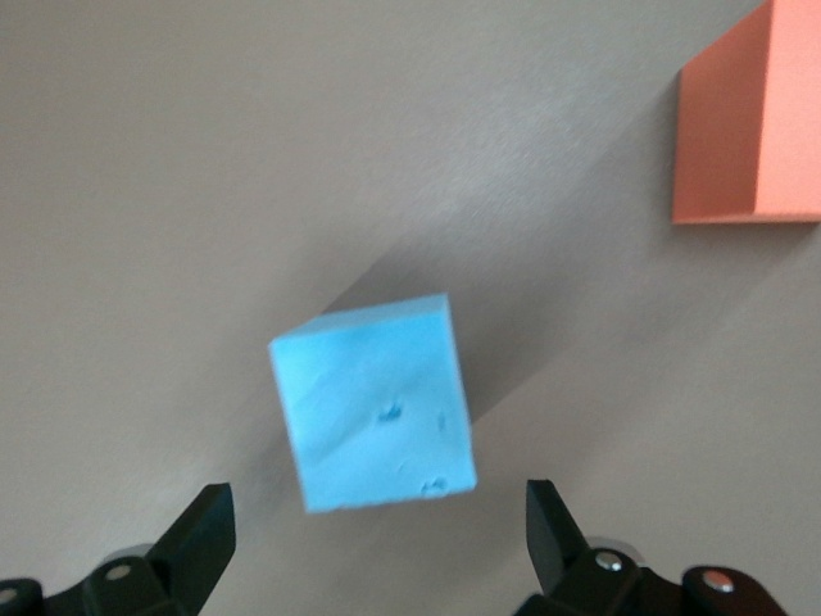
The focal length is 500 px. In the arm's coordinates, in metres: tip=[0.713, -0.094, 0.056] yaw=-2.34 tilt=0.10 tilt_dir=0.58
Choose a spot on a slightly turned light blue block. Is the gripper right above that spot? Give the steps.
Slightly turned light blue block: pixel (368, 379)
Where the gripper would land: (384, 480)
Offset right in the picture ≈ -0.005 m
Offset up in the picture ≈ 0.035 m
Picture right, in the arm's axes = (cos(yaw), sin(yaw)) = (cos(-2.34), sin(-2.34)) = (-0.696, -0.718)
Picture up, in the arm's axes = (-sin(yaw), cos(yaw)) = (0.718, -0.696)
Move = offset right × picture right + offset up × picture up = -0.005 × (-0.696, -0.718) + 0.035 × (0.718, -0.696) = (0.029, -0.021) m
Goal = tip + move = (0.713, -0.094) + (0.029, -0.021) = (0.742, -0.115) m
Distance to move = √(0.029² + (-0.021)²) = 0.036 m
Lined up (within 0.02 m)? 0.036 ≥ 0.02, so no
